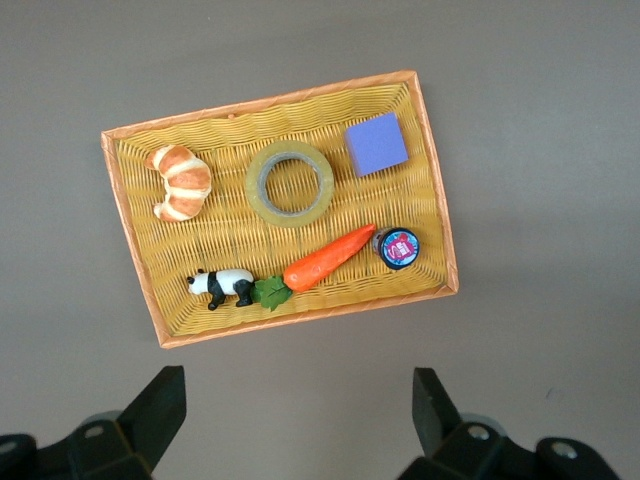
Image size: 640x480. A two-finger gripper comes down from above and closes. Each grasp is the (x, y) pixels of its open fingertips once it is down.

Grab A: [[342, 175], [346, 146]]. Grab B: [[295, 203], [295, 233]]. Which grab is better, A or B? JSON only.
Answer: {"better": "B", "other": "finger_hits_object"}

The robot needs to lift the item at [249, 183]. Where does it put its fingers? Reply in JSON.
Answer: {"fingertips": [[300, 169], [316, 142]]}

